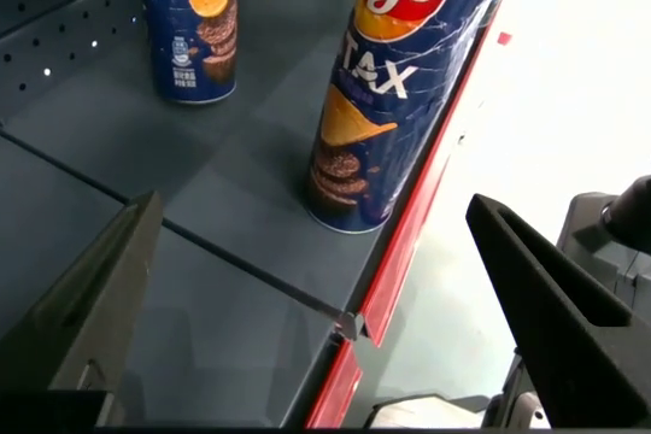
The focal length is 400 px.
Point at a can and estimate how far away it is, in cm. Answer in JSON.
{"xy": [410, 36], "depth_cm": 15.5}
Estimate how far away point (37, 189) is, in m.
0.262
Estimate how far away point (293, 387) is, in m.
0.203
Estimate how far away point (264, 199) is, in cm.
27.4
